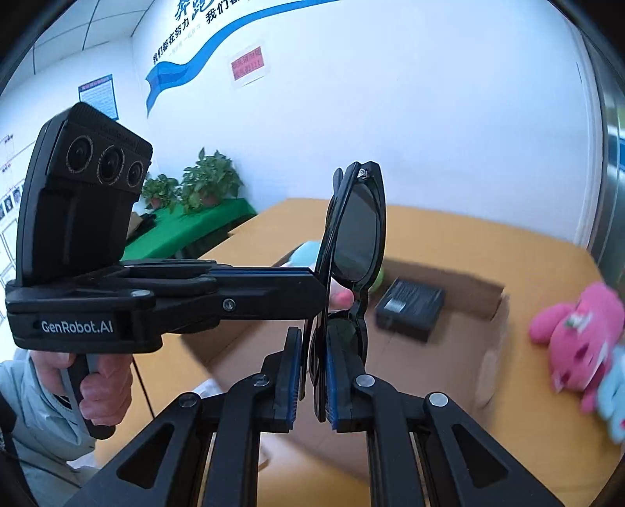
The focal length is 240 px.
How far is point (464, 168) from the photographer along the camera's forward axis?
2.088 ft

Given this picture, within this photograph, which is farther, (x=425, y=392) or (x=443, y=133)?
(x=443, y=133)

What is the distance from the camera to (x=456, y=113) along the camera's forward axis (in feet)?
1.783

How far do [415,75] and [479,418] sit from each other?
2.949ft

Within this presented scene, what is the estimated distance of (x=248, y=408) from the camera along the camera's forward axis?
62mm

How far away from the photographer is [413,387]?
11.84 inches

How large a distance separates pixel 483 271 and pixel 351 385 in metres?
0.563

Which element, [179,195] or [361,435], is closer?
[361,435]

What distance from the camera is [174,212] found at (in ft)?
5.252

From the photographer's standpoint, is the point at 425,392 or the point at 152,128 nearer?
the point at 425,392

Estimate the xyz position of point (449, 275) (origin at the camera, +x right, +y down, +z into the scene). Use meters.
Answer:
(0.243, 0.008, 0.382)

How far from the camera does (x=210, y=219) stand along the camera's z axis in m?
1.257

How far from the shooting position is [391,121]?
0.693 m

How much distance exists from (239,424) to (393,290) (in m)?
0.399

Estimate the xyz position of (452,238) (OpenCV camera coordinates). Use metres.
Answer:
(0.404, -0.093, 0.612)

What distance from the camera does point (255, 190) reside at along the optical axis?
131.6cm

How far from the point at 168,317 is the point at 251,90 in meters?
1.264
